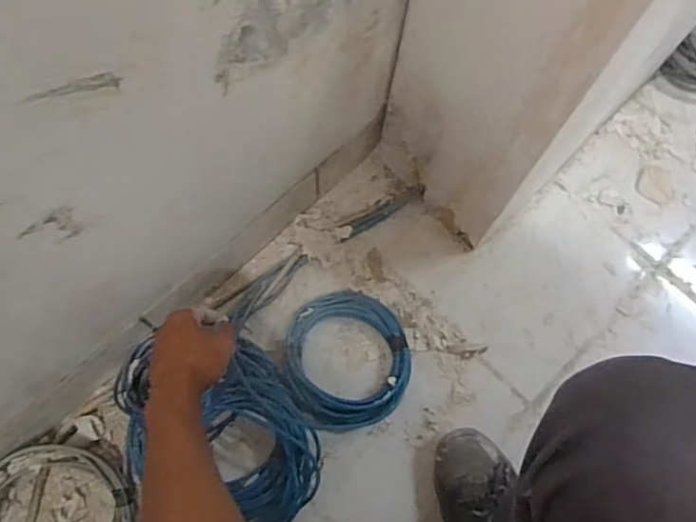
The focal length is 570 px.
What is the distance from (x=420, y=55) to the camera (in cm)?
64.3

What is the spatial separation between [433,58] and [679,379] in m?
0.417

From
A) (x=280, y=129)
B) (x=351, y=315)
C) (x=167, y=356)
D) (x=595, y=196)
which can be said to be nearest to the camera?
(x=167, y=356)

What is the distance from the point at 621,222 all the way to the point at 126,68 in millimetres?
759

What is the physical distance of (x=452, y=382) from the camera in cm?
78.0

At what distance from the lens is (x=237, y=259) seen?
0.806m

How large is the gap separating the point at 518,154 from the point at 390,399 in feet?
1.113

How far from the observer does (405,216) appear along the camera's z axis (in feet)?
2.864

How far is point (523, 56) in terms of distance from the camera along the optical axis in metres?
0.537

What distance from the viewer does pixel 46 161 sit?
39.5 cm

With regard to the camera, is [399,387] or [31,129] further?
[399,387]

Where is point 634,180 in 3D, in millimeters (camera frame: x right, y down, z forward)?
(453, -126, 907)

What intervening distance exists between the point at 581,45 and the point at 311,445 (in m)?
0.526

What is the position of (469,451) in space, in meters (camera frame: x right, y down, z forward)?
(0.153, 0.239, 0.704)

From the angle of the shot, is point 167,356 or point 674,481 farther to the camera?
point 167,356

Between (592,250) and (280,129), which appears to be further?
(592,250)

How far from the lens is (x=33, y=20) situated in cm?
31.6

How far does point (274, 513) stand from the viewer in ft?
2.237

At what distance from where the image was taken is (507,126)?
2.019 ft

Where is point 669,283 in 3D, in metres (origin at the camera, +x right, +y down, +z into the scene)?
(0.483, 0.035, 0.855)

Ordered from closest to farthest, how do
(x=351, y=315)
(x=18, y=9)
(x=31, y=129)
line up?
(x=18, y=9)
(x=31, y=129)
(x=351, y=315)

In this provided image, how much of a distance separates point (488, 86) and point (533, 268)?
0.345 meters

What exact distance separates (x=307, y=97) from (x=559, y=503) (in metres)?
0.446
